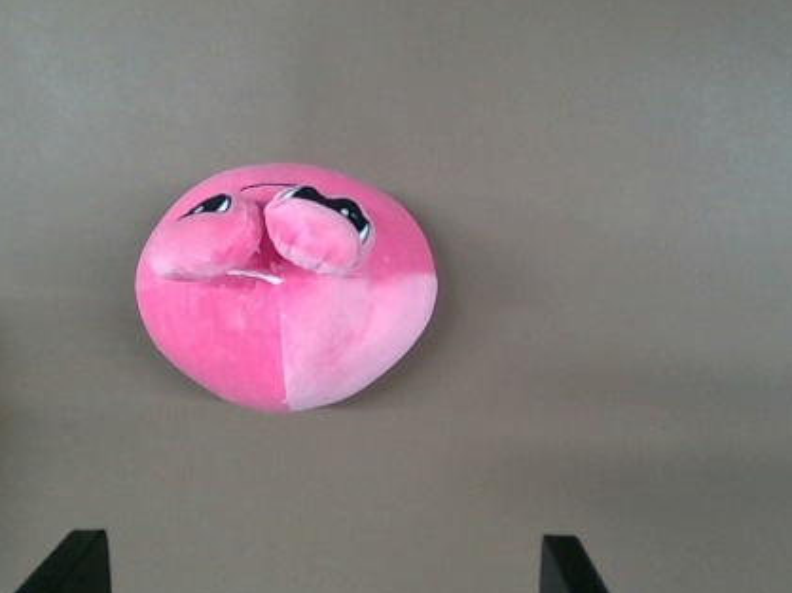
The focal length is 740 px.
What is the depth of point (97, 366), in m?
0.549
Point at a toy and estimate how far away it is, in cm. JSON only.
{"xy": [287, 279], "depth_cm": 40.0}
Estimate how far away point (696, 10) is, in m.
0.509
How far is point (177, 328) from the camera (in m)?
0.429
